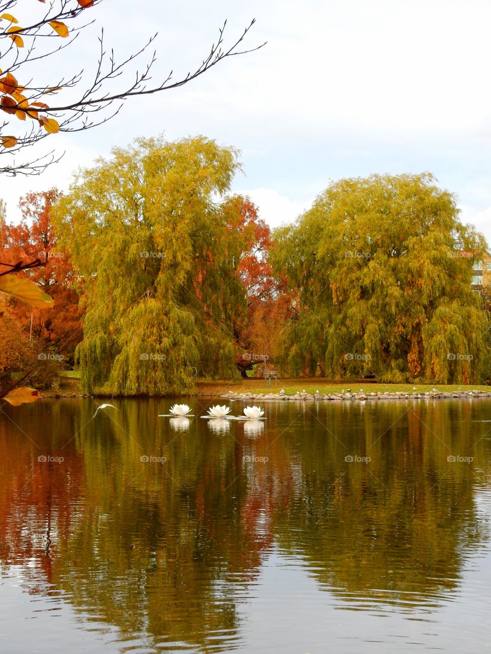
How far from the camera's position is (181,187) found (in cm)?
2655

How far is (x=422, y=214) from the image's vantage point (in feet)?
96.6

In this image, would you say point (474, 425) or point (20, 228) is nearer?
point (474, 425)

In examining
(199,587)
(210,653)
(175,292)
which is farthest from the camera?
(175,292)

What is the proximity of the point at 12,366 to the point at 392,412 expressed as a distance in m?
14.6

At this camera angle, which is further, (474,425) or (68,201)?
(68,201)

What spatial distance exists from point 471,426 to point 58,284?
21559 mm

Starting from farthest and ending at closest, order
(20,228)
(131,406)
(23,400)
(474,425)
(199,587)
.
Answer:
1. (20,228)
2. (131,406)
3. (474,425)
4. (199,587)
5. (23,400)

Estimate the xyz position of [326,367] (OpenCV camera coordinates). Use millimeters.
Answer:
(3145, 1587, 29406)

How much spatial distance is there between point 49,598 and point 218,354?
72.7 ft

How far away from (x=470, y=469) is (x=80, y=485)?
197 inches

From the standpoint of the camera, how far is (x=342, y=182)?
1268 inches

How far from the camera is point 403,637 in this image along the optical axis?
4027 mm

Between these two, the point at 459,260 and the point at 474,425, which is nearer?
the point at 474,425

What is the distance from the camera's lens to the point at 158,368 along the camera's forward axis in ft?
81.2

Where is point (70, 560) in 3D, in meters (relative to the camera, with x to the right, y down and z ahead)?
(-1.29, 1.72, 5.54)

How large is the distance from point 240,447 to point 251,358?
22634 mm

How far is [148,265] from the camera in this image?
1029 inches

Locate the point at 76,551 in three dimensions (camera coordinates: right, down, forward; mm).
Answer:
(-1303, 1728, 5805)

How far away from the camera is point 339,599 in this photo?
4688 mm

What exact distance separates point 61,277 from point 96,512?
25.7 m

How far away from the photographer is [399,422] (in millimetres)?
16969

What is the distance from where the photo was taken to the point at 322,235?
1206 inches
